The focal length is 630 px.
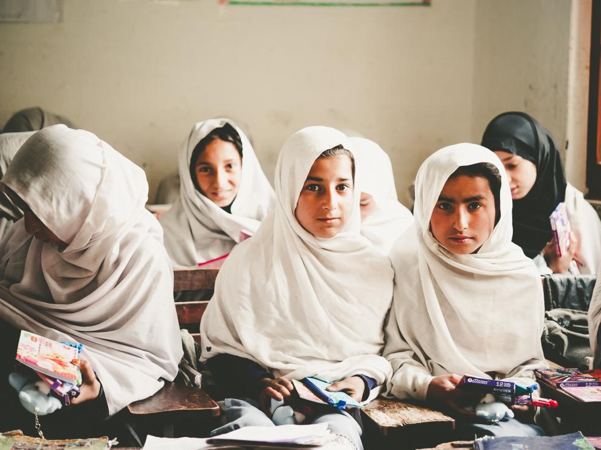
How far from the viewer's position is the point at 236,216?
3765mm

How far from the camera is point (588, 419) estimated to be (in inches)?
74.5

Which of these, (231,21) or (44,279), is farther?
(231,21)

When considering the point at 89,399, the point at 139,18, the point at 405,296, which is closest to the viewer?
the point at 89,399

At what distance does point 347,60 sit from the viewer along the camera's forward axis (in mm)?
4846

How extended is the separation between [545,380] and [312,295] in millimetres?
822

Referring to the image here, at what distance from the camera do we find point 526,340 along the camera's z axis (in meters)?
2.23

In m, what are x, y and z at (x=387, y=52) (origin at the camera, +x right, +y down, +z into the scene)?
(0.66, -1.32, 4.86)

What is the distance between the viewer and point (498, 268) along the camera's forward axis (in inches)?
88.7

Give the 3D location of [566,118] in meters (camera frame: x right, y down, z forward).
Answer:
(1.52, -0.60, 3.61)

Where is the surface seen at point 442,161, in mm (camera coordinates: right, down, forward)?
(503, -226, 2246)

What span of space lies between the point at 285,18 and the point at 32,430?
11.8ft

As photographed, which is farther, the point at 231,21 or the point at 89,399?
the point at 231,21

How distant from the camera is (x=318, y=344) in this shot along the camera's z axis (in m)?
2.24

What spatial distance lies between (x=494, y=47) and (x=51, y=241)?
3491 millimetres

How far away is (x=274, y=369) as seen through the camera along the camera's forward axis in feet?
7.27

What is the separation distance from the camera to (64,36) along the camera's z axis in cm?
457

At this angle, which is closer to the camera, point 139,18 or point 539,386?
point 539,386

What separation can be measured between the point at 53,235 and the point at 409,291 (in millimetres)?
1266

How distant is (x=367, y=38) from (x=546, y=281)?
9.07ft

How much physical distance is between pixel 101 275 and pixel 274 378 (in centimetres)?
70

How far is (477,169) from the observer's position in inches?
88.6

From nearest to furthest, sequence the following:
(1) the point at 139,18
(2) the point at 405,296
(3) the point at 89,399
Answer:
(3) the point at 89,399
(2) the point at 405,296
(1) the point at 139,18
